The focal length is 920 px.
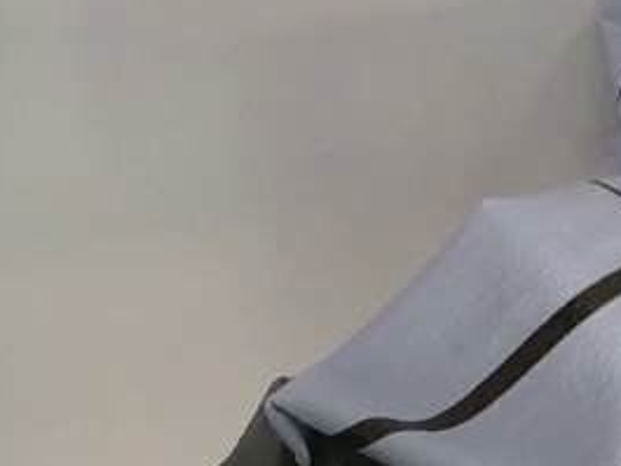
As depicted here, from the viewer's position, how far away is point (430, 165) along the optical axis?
1.314ft

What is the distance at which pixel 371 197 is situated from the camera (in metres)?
0.399

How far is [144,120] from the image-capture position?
42.4cm

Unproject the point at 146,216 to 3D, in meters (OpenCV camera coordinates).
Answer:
(-0.073, -0.007, 0.409)

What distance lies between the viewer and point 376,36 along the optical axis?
423 millimetres

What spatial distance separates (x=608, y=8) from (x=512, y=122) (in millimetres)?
70

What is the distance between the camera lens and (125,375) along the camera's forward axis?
15.23 inches

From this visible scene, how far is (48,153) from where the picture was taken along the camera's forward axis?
0.425 m

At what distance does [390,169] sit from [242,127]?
7.0cm

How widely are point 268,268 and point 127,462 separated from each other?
0.101 m

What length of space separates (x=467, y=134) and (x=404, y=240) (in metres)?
0.055

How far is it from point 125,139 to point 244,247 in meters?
0.078

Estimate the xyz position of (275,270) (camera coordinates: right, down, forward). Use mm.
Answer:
(-15, 17, 394)

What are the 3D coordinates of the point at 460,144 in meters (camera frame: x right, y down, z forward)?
(0.066, -0.038, 0.402)

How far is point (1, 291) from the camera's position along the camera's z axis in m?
0.406

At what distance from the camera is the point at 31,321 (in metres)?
0.400

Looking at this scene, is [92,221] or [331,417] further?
[92,221]

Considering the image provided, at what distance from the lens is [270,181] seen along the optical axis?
40.7 centimetres

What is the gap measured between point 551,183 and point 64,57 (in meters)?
0.234

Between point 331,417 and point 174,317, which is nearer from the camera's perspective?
point 331,417
